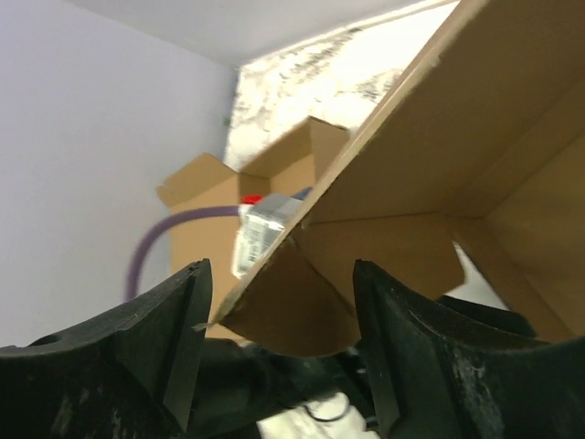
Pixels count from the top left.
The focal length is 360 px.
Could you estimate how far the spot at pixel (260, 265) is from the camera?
14.1 cm
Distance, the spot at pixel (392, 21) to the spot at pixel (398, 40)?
3.0 cm
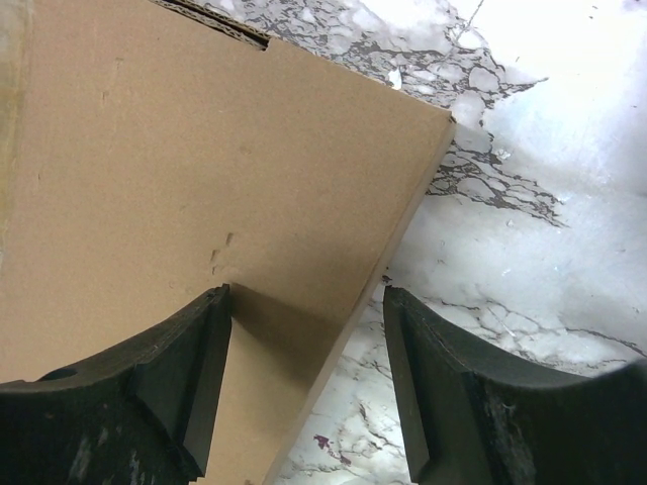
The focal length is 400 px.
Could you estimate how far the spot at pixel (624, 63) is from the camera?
14.4 cm
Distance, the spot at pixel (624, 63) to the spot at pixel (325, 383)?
19.3 cm
